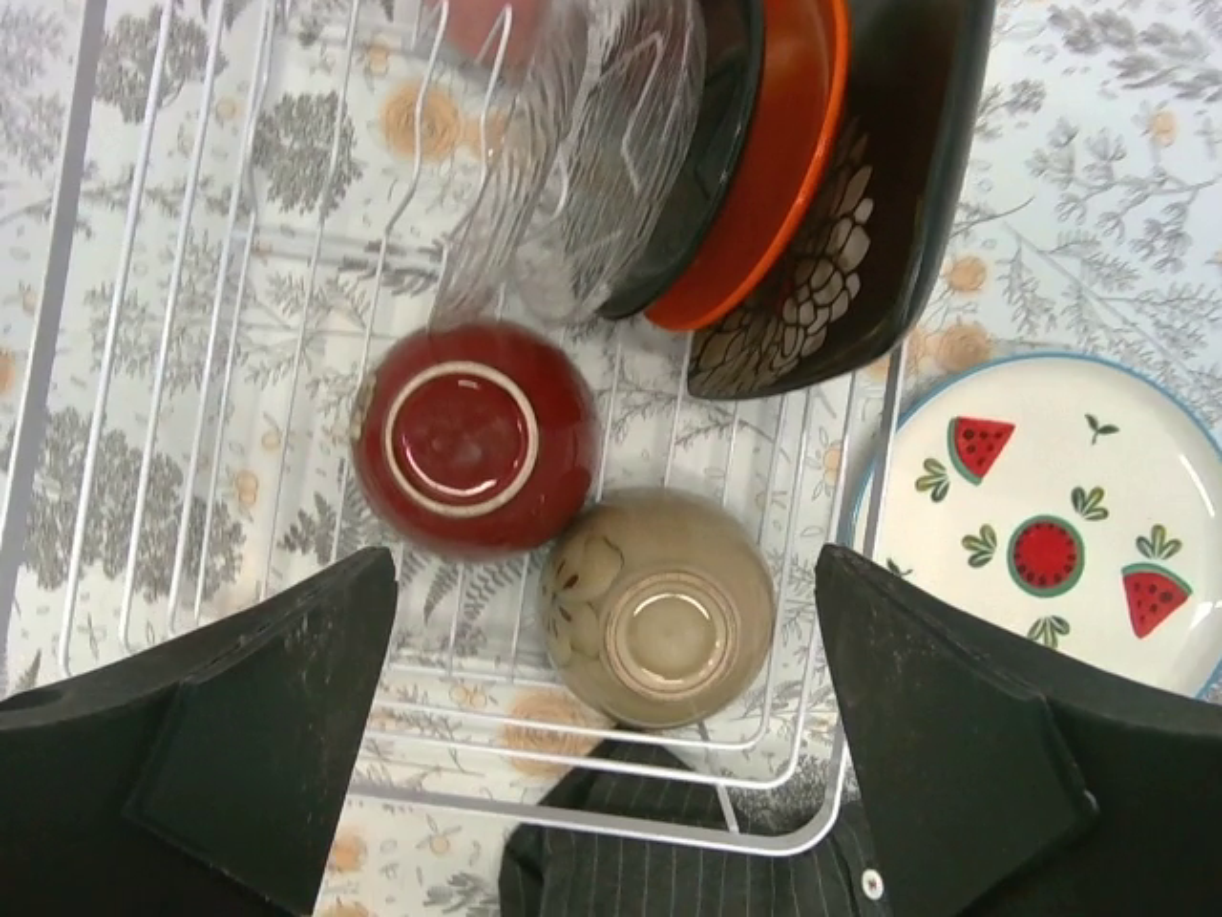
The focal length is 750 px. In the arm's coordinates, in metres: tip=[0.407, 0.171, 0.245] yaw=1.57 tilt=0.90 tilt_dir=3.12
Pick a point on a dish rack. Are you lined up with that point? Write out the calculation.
Dish rack: at (235, 325)
Spot straight below the gripper: (599, 522)
Gap right in the image: about -0.182 m
Gap up in the image: about 0.095 m
Image right, in the arm's axes = (cos(yaw), sin(yaw)) = (cos(1.57), sin(1.57)) = (0.001, 1.000)
Image up, in the arm's axes = (-sin(yaw), cos(yaw)) = (-1.000, 0.001)
Move = gap right * image right + gap up * image up = -0.182 * (0.001, 1.000) + 0.095 * (-1.000, 0.001) = (-0.095, -0.182) m
New position = tip + move = (0.407, 0.171) + (-0.095, -0.182) = (0.312, -0.011) m
Length of the move = sqrt((-0.095)^2 + (-0.182)^2) = 0.205 m
Lined up (within 0.02 m)? 0.205 >= 0.02, so no
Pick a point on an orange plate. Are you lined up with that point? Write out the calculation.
Orange plate: at (787, 153)
Spot straight below the gripper: (599, 522)
Gap right in the image: about 0.062 m
Gap up in the image: about 0.128 m
Image right, in the arm's axes = (cos(yaw), sin(yaw)) = (cos(1.57), sin(1.57)) = (0.001, 1.000)
Image up, in the arm's axes = (-sin(yaw), cos(yaw)) = (-1.000, 0.001)
Move = gap right * image right + gap up * image up = 0.062 * (0.001, 1.000) + 0.128 * (-1.000, 0.001) = (-0.128, 0.062) m
New position = tip + move = (0.407, 0.171) + (-0.128, 0.062) = (0.279, 0.233) m
Length of the move = sqrt((-0.128)^2 + 0.062^2) = 0.142 m
Lined up (within 0.02 m)? 0.142 >= 0.02, so no
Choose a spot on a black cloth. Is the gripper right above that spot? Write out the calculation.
Black cloth: at (558, 874)
Spot straight below the gripper: (599, 522)
Gap right in the image: about -0.017 m
Gap up in the image: about -0.155 m
Image right, in the arm's axes = (cos(yaw), sin(yaw)) = (cos(1.57), sin(1.57)) = (0.001, 1.000)
Image up, in the arm's axes = (-sin(yaw), cos(yaw)) = (-1.000, 0.001)
Move = gap right * image right + gap up * image up = -0.017 * (0.001, 1.000) + (-0.155) * (-1.000, 0.001) = (0.155, -0.017) m
New position = tip + move = (0.407, 0.171) + (0.155, -0.017) = (0.562, 0.154) m
Length of the move = sqrt(0.155^2 + (-0.017)^2) = 0.156 m
Lined up (within 0.02 m)? 0.156 >= 0.02, so no
